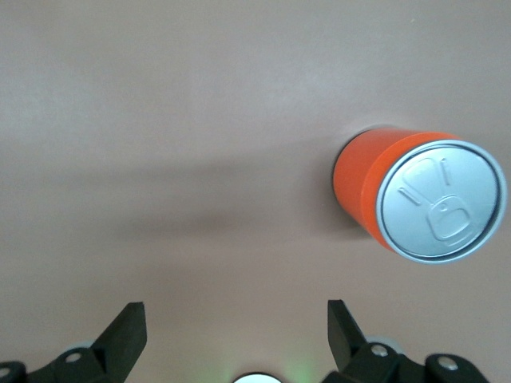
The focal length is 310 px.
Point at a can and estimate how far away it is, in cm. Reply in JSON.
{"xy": [426, 191], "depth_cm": 38.5}
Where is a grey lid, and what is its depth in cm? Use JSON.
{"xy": [442, 195], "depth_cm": 38.6}
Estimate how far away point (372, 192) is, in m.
0.400
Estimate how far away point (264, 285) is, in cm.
64.2
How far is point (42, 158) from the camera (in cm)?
58.6
